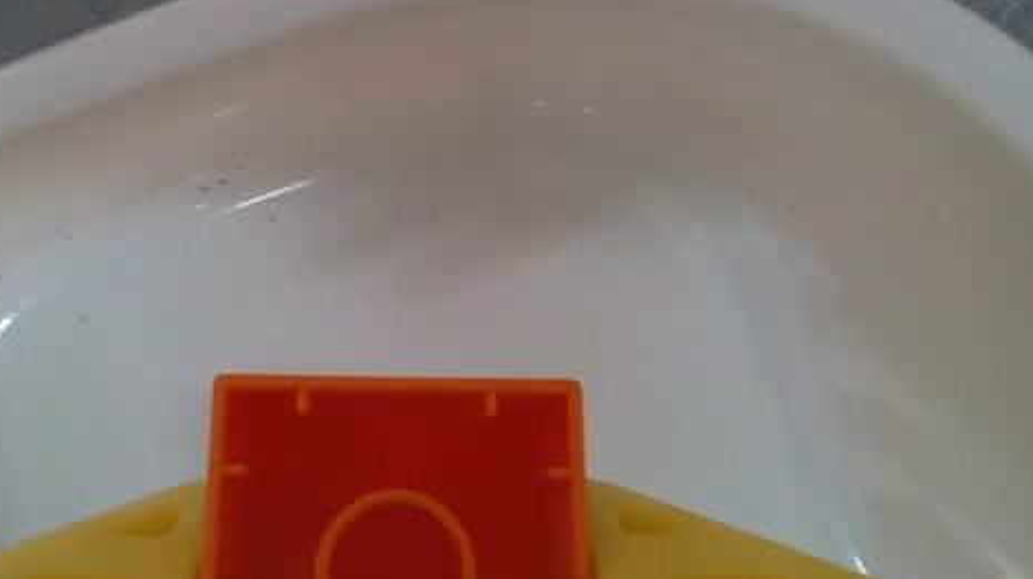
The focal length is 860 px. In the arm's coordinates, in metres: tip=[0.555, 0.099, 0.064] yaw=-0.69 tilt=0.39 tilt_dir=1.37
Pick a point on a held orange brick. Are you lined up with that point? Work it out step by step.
Held orange brick: at (393, 555)
Spot straight below the gripper: (402, 521)
Gap right in the image ≈ 0.002 m
Gap up in the image ≈ 0.004 m
Image right, in the arm's axes = (cos(yaw), sin(yaw)) = (cos(-0.69), sin(-0.69)) = (0.771, -0.637)
Image up, in the arm's axes = (-sin(yaw), cos(yaw)) = (0.637, 0.771)
Move = gap right * image right + gap up * image up = 0.002 * (0.771, -0.637) + 0.004 * (0.637, 0.771) = (0.004, 0.002) m
New position = tip + move = (0.555, 0.099) + (0.004, 0.002) = (0.559, 0.101) m
Distance to move = sqrt(0.004^2 + 0.002^2) = 0.004 m
Lined up (within 0.02 m)? 0.004 < 0.02, so yes
